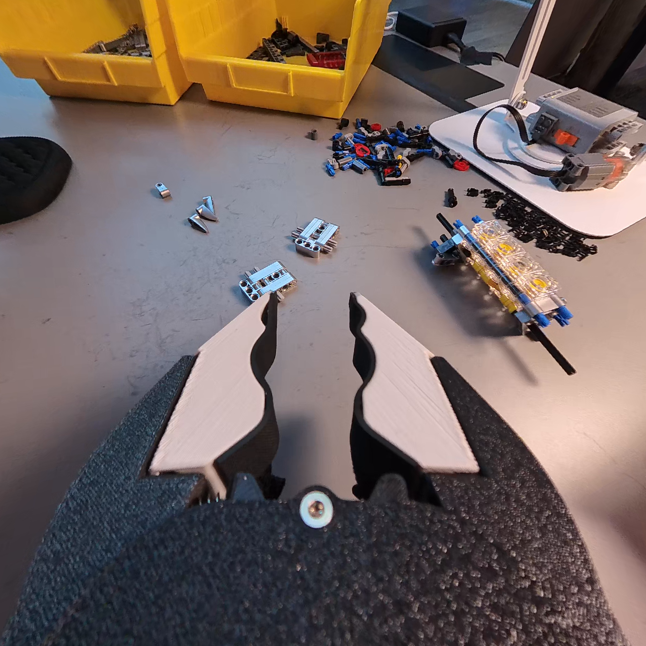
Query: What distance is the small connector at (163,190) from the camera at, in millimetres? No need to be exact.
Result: Approximately 276 mm.
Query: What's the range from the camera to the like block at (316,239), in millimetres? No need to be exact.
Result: Approximately 249 mm.
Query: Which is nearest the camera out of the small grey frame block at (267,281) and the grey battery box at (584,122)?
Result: The small grey frame block.
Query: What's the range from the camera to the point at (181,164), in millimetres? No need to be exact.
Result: Approximately 312 mm.
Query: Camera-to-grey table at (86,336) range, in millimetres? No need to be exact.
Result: Approximately 199 mm.
